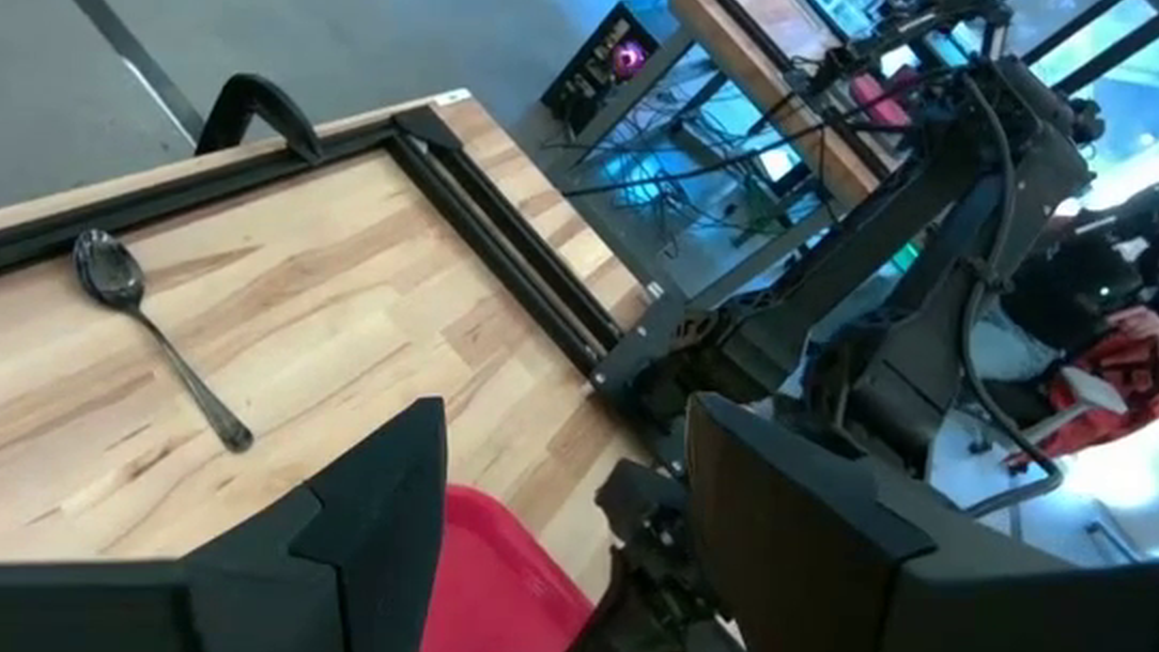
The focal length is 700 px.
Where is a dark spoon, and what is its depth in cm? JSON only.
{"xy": [107, 268], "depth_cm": 44.1}
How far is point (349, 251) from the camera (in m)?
0.590
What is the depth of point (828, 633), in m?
0.068
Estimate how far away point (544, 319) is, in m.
0.676
